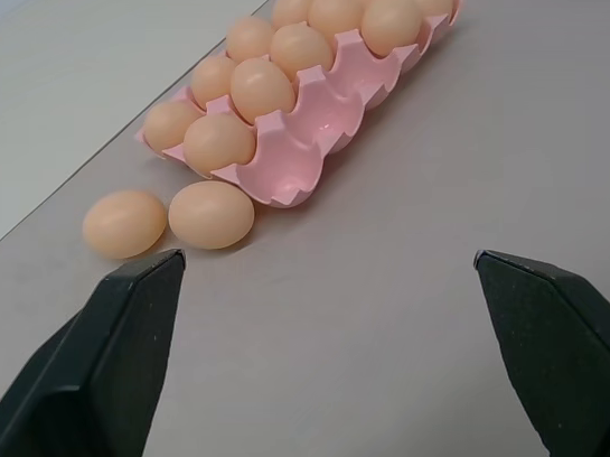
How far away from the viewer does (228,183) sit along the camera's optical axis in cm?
25.2

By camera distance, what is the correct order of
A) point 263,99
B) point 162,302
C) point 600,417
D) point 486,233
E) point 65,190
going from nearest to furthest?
point 600,417 → point 162,302 → point 486,233 → point 263,99 → point 65,190

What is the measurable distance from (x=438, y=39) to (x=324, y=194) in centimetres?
15.6

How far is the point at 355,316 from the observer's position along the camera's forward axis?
210mm

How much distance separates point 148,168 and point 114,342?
0.276 m

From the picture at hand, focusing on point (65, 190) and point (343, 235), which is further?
point (65, 190)

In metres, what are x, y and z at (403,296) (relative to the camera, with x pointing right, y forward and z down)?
(0.047, 0.210, 0.032)

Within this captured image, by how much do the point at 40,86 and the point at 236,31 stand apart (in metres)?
0.248

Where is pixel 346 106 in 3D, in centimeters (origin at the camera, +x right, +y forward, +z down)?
(2.6, 28.1, -7.6)

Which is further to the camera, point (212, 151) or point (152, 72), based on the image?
point (152, 72)

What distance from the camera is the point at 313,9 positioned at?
0.317 meters

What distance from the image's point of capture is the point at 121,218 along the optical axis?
248 millimetres

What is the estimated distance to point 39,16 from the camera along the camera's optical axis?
55.9 centimetres

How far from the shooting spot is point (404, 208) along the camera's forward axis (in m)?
0.245

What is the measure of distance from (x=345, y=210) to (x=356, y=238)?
0.023 metres

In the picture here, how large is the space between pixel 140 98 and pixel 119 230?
0.588 feet

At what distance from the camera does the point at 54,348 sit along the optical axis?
6.2 centimetres

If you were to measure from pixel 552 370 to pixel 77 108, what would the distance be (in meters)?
0.426

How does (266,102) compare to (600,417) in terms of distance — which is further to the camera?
(266,102)

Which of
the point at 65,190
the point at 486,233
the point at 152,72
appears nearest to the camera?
the point at 486,233

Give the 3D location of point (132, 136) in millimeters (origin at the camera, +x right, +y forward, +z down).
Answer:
(-138, 349, -74)

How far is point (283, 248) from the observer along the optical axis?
246mm

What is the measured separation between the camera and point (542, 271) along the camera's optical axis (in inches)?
3.26
